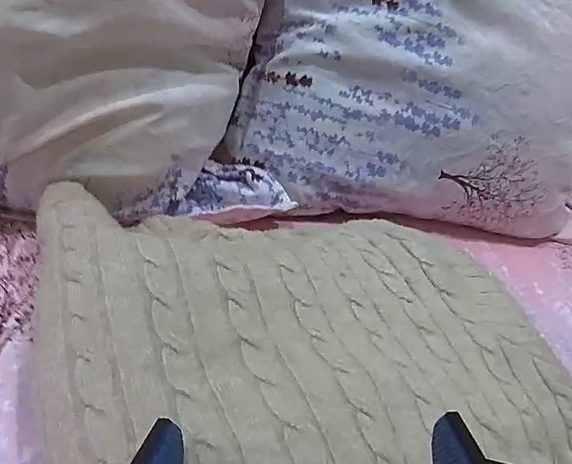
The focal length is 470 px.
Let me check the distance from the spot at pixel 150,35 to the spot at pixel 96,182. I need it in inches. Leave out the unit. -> 3.5
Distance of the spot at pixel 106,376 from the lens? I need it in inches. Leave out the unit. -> 5.3
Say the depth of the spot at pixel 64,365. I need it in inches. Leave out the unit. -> 5.3
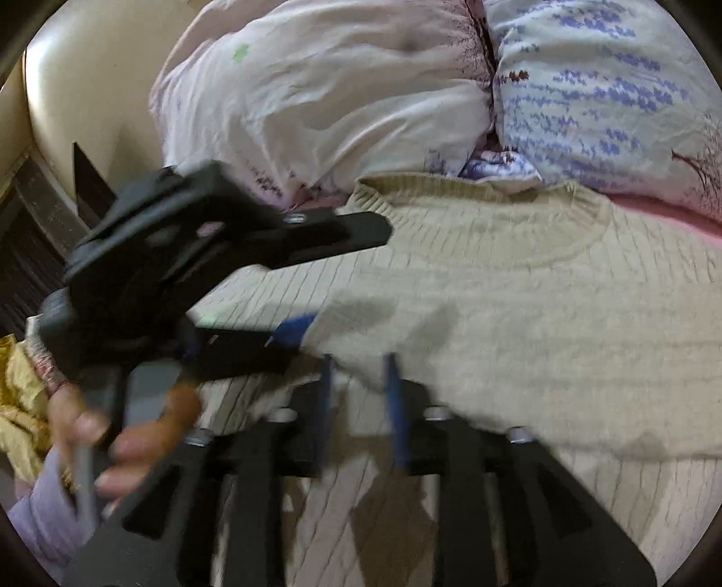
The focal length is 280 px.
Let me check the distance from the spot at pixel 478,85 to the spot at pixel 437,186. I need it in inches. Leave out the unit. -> 4.1
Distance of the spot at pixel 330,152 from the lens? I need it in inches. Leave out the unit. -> 8.9
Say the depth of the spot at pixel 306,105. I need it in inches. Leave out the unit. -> 7.5
